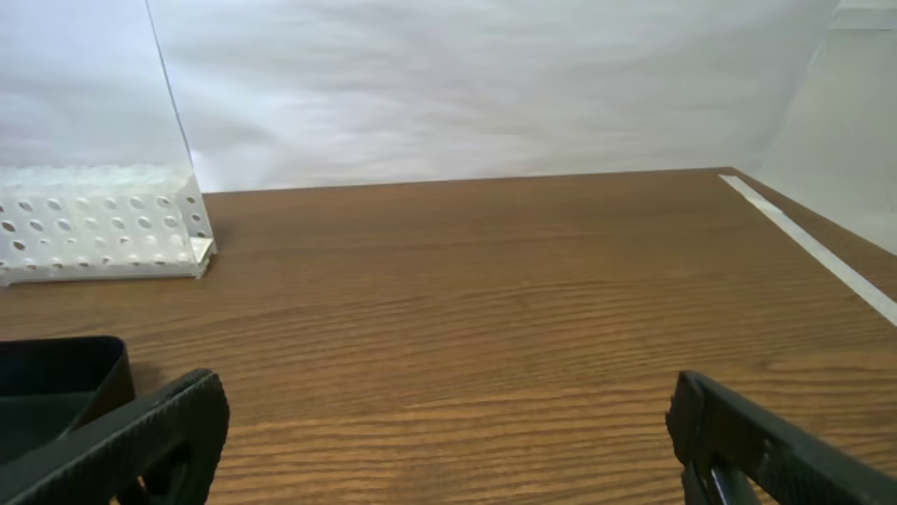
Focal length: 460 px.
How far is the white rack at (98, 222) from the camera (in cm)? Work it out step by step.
Physical span ≈ 10.3 cm
Edge pixels: (106, 166), (108, 276)
Span in the image = √((108 - 106)² + (276 - 166)²) = 110 px
Depth = focal length · physical span / span in the image = 460 · 10.3 / 110 = 43.1 cm
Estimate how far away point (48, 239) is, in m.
0.41
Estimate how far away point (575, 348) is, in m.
0.36
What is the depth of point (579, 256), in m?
0.48
